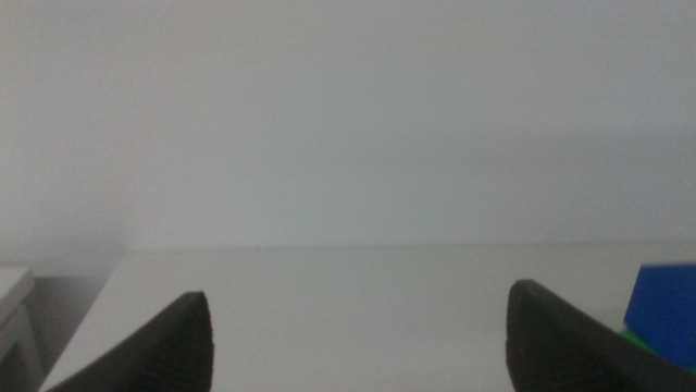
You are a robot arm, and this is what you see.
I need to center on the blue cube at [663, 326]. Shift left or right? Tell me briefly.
Easy: right.
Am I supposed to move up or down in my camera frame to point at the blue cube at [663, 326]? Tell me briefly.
Direction: down.
